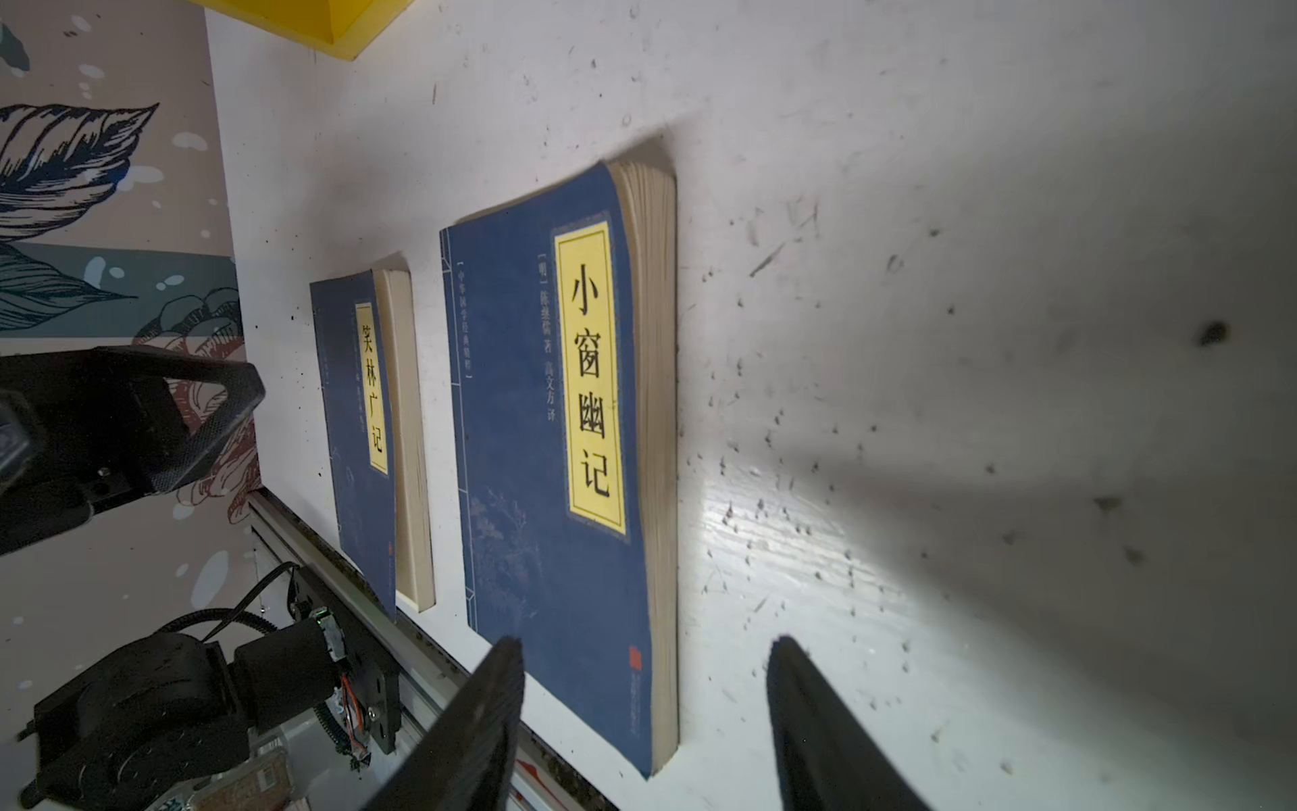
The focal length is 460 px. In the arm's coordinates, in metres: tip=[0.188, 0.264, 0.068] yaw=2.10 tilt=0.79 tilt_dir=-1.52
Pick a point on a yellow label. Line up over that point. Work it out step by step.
Yellow label: at (583, 249)
Going straight down, the gripper lands at: (761, 561)
Error right in the picture ~ -0.054 m
Error up in the picture ~ 0.087 m
Picture right, in the arm's axes = (cos(yaw), sin(yaw)) = (cos(2.10), sin(2.10)) = (-0.505, 0.863)
Picture up, in the arm's axes = (-sin(yaw), cos(yaw)) = (-0.863, -0.505)
Move = error right * picture right + error up * picture up = -0.054 * (-0.505, 0.863) + 0.087 * (-0.863, -0.505) = (-0.048, -0.091) m
Target = tip + move = (0.188, 0.264) + (-0.048, -0.091) = (0.140, 0.173) m
Length of the move = sqrt((-0.048)**2 + (-0.091)**2) = 0.103 m
Already lined up (within 0.02 m)? 0.103 >= 0.02, so no
